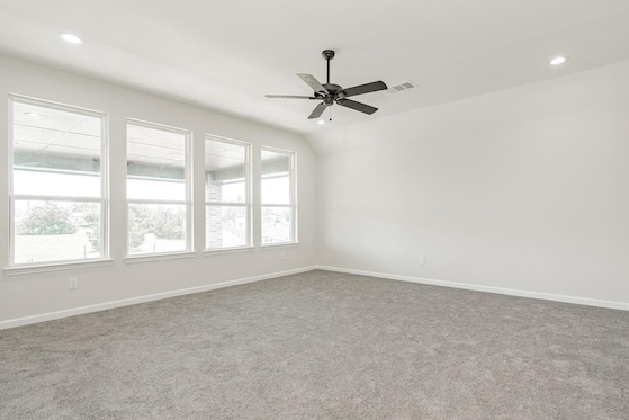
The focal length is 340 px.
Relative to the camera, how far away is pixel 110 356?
9.56 feet

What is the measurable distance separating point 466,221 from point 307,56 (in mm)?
3572

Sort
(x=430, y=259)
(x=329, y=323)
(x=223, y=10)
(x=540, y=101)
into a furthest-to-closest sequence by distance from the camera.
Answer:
(x=430, y=259), (x=540, y=101), (x=329, y=323), (x=223, y=10)

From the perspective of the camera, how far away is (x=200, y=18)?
9.85ft

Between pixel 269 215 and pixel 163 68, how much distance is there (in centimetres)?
328

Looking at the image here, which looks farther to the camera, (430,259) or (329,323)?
(430,259)

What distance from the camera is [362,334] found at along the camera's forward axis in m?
3.31

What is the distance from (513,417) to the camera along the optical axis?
190 centimetres

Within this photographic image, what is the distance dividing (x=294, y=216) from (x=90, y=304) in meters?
3.82

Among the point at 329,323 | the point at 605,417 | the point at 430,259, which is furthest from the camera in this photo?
the point at 430,259

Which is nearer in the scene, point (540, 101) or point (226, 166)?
point (540, 101)

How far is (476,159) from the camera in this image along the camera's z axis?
5.26 meters

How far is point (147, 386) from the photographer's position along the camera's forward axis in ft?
7.78

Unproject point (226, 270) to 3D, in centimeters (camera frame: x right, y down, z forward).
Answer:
(-148, 104, 575)

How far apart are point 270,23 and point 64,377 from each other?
10.8 ft

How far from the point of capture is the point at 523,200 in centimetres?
479

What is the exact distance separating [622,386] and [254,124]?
19.3 feet

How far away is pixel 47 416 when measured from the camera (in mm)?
2044

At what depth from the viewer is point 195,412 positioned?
204 cm

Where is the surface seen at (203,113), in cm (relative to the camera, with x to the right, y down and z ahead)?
(-178, -155, 550)

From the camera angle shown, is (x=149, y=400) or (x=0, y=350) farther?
(x=0, y=350)

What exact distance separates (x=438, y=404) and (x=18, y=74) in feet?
17.0

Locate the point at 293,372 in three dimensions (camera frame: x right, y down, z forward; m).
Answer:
(-0.16, 1.24, 2.55)
